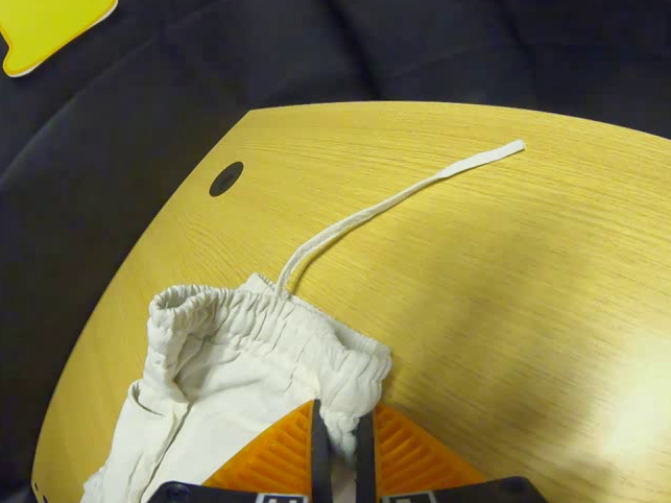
### The spot at (78, 298) and the spot at (399, 490): distance? Give it in inches. Round it. Digits only.
20

### What distance is the spot at (432, 362) from the camera at? Give it in inches. Round it. Digits only.
5

### Which is farther from the spot the photo was taken from, the white drawstring at pixel (399, 196) or the gathered elastic waist at pixel (254, 337)?
white drawstring

### What's the camera's distance to the spot at (325, 116)? Give it in inches. Round it. Digits only.
13

